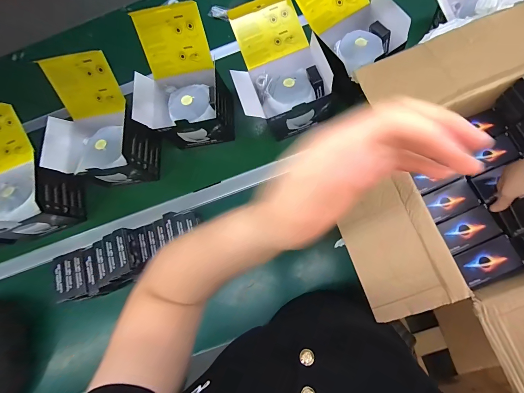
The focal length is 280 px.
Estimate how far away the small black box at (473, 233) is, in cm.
48.2
